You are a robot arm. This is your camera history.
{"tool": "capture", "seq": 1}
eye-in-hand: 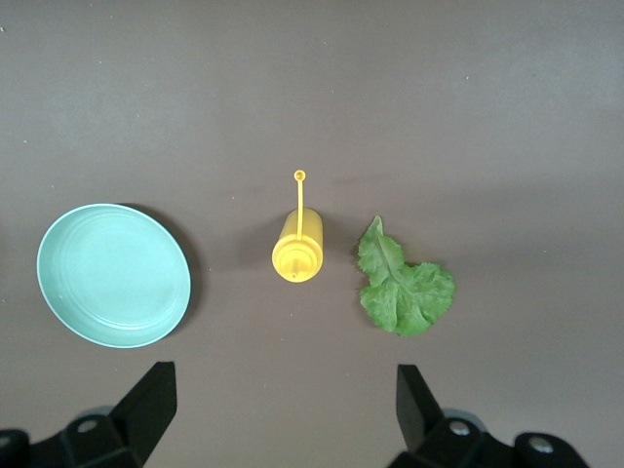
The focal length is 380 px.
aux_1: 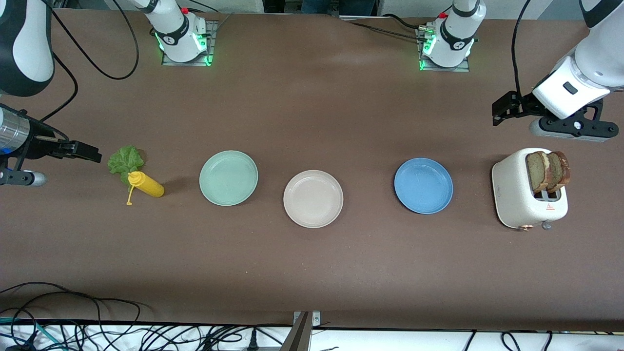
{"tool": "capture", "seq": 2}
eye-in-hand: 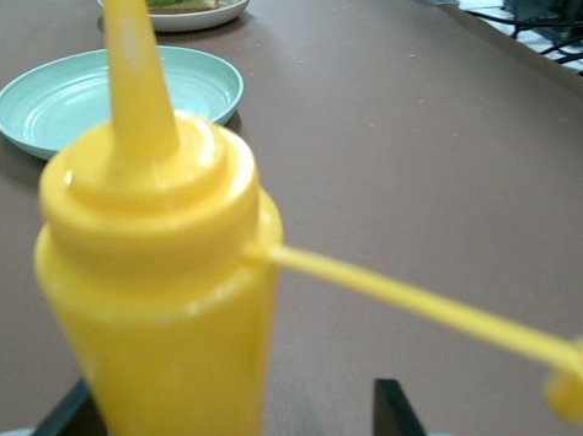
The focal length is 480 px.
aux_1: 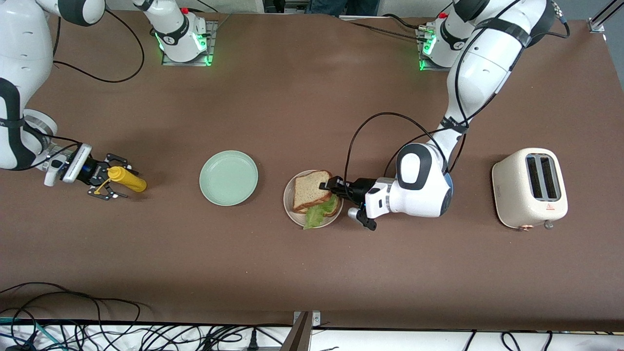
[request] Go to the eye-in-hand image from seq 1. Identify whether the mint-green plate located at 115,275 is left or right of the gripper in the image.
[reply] Left.
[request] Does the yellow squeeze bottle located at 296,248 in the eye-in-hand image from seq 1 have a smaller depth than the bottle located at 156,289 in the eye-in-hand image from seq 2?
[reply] Nope.
